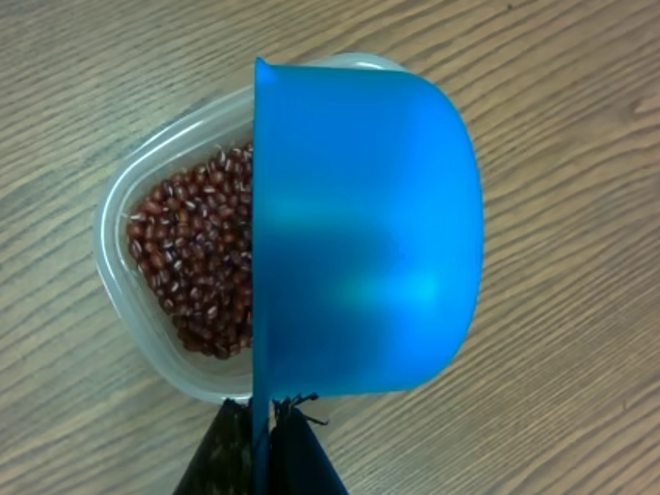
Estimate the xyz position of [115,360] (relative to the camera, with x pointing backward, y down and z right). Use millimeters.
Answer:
(-254, 60, -113)

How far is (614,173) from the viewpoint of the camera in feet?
1.12

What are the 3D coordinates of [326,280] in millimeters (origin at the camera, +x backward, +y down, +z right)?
(-95, 6, -1)

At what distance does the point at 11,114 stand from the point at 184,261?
12.5 centimetres

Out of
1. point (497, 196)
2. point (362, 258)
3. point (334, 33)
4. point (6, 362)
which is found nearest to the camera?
point (362, 258)

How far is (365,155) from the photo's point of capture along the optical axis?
0.10 m

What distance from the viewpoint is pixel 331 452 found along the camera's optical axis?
0.941 feet

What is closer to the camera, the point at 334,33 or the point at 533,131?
the point at 334,33

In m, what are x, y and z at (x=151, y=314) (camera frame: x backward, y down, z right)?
(-0.197, 0.027, -0.072)

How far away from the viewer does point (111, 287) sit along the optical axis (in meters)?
0.19

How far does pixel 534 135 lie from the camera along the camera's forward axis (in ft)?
1.06

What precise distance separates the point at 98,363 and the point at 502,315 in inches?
9.23

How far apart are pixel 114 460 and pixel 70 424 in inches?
1.17

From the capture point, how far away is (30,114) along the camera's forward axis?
9.55 inches

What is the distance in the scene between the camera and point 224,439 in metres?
0.07

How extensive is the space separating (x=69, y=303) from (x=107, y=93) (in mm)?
112

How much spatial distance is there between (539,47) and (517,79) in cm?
2.6

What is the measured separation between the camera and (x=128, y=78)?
0.26 m

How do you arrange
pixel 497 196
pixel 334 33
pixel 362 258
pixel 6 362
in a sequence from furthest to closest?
pixel 497 196, pixel 334 33, pixel 6 362, pixel 362 258

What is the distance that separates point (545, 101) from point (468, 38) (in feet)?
0.21

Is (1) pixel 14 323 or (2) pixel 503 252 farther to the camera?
(2) pixel 503 252

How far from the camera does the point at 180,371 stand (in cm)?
19.5

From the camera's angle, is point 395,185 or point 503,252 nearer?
point 395,185
